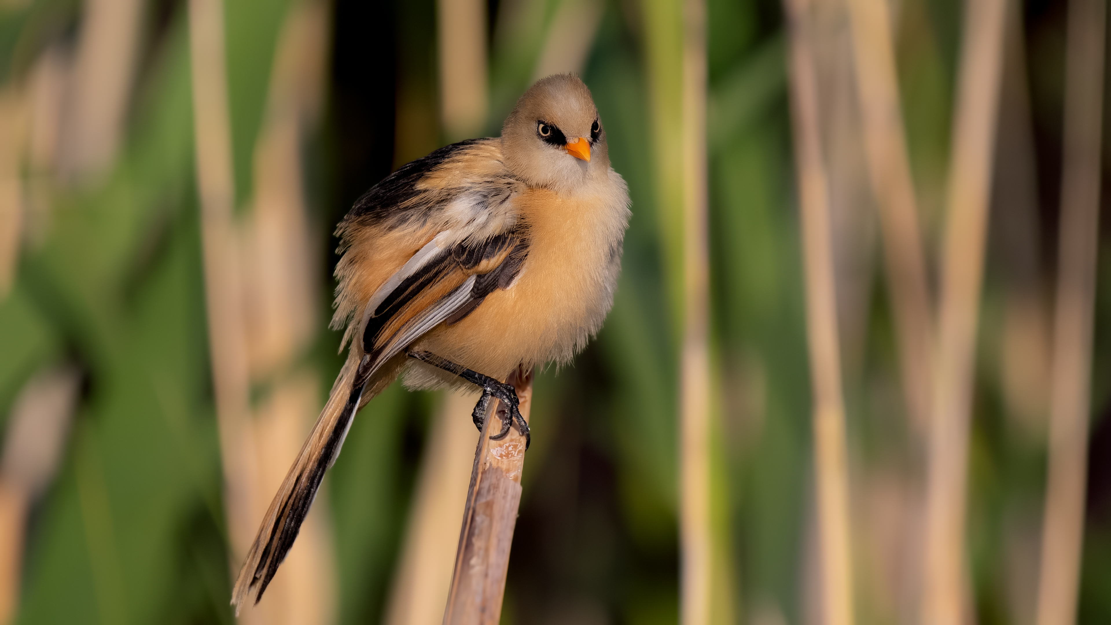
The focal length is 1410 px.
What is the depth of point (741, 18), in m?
0.32
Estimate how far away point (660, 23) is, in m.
0.31
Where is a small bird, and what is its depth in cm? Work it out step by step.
Pixel: (467, 279)
Endpoints: (236, 604), (596, 110)
Size in the image = sqrt((596 - 236)^2 + (604 - 110)^2) = 611 px
Real size ≈ 12.6 cm
Depth = focal length * real size / size in the image = 1410 * 12.6 / 611 = 29.1 cm
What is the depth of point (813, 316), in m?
0.32
